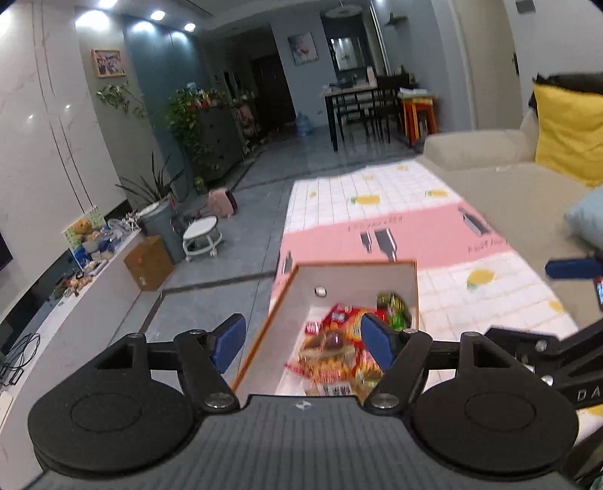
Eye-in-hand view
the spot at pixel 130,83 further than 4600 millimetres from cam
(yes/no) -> No
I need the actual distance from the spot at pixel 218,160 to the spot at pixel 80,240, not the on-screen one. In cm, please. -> 205 centimetres
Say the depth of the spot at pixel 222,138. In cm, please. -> 331 centimetres
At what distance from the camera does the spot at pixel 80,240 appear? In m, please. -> 1.36 metres
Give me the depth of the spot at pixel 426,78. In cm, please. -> 268 centimetres
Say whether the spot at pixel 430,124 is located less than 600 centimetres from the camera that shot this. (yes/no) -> Yes
